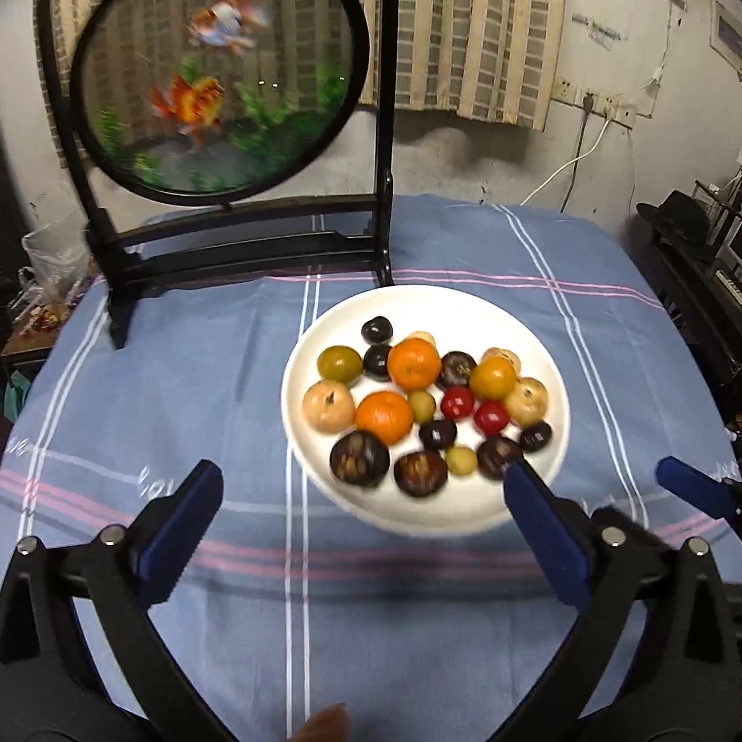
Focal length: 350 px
Query: Would you say the dark fruit at (420,472) is wider than 2 cm? Format: JSON
Result: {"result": true}
Query: With respect to the dark rack at (132,277), where is the dark fruit at (420,472) in depth from the camera: closer or farther? Format: JSON
Result: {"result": "closer"}
Query: Seen in the photo, is the white plate at (462,320) positioned left or right of the dark rack at (132,277)? Format: JSON
Result: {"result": "right"}
Query: Across the image, toward the dark fruit at (420,472), which way does the dark rack at (132,277) need to go? Left or right? Format: JSON
Result: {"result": "right"}
